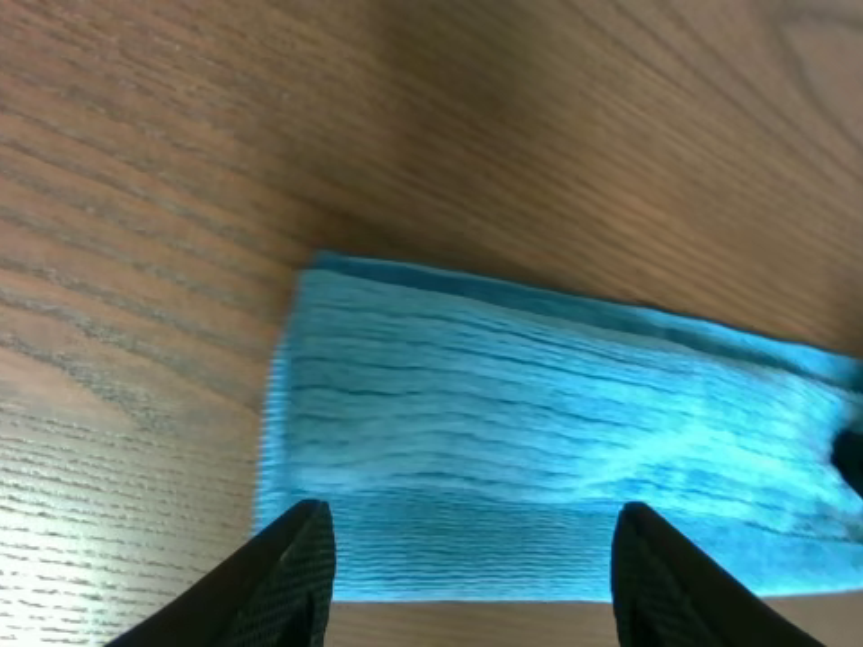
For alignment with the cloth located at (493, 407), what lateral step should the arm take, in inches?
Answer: Just about 0.4 inches to the right.
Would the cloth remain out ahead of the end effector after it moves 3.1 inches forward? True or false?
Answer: True
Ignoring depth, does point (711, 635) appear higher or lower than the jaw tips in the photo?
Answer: Point (711, 635) is lower in the photo.
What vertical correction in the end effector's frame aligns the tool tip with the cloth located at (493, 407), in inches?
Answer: Shift 1.9 inches down.
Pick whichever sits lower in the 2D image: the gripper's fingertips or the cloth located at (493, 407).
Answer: In the 2D image, the gripper's fingertips appear lower than the cloth located at (493, 407).
